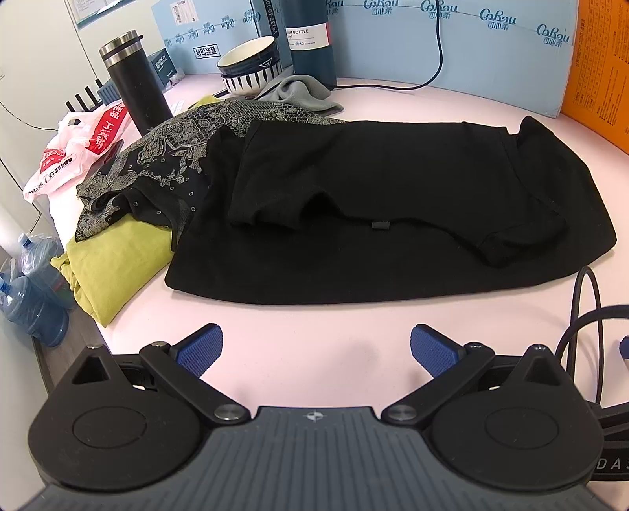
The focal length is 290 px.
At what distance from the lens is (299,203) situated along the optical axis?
0.195m

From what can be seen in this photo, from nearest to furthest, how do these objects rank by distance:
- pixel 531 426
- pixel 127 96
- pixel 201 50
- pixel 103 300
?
1. pixel 531 426
2. pixel 103 300
3. pixel 127 96
4. pixel 201 50

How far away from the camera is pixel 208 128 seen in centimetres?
30.8

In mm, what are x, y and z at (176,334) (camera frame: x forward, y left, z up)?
(203, 107, -59)

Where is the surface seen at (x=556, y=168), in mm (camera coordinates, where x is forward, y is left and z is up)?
(218, -247, 92)

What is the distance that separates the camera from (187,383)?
70mm

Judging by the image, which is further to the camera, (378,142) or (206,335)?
(378,142)

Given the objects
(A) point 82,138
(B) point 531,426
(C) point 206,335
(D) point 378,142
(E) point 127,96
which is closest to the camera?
(B) point 531,426

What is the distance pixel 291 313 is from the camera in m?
0.203

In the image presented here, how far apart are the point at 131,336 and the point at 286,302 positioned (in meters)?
0.138

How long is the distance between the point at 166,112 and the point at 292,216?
1.303ft

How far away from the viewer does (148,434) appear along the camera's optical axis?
0.048 meters

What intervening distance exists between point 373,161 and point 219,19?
552mm

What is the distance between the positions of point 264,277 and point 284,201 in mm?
58

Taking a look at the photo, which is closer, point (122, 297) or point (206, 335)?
point (206, 335)

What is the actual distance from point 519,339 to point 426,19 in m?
0.433

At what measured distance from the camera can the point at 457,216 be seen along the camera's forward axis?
0.214 m

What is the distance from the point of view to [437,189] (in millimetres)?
231

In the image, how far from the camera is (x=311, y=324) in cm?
19.7

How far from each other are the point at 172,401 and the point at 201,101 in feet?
1.374

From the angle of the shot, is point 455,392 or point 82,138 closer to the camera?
point 455,392

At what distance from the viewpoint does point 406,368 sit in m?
0.169

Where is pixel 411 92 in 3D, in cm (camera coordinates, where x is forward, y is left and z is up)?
(38.8, -14.7, 25.3)
